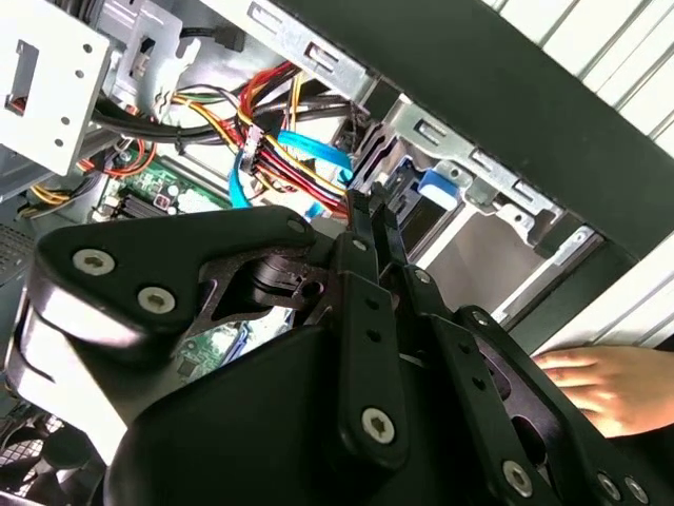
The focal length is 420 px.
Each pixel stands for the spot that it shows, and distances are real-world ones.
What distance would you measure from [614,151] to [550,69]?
0.133 ft

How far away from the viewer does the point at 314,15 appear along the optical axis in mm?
133

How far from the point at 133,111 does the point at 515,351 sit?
0.843 feet

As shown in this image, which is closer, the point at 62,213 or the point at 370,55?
the point at 370,55

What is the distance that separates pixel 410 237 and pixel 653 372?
0.364 meters

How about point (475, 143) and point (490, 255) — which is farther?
point (490, 255)

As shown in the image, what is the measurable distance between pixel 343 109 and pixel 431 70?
0.358 ft

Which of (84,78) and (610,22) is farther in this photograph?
(610,22)

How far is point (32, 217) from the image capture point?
330mm

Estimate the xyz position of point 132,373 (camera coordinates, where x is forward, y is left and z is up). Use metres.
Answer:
(0.070, 0.034, -0.021)

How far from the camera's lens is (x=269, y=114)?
0.815 ft

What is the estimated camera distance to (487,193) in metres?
0.182

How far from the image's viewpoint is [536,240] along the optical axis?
0.177 meters

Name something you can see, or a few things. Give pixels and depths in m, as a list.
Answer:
- computer case (506, 117): 0.146 m

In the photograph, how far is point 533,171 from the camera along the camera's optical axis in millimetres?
155

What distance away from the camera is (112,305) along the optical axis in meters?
0.065

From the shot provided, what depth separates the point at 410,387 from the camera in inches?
3.42

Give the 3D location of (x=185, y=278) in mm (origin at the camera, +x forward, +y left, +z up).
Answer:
(78, 28, -5)
